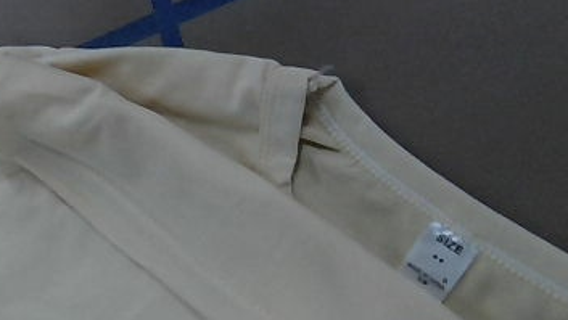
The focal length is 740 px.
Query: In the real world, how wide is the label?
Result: 2.1 cm
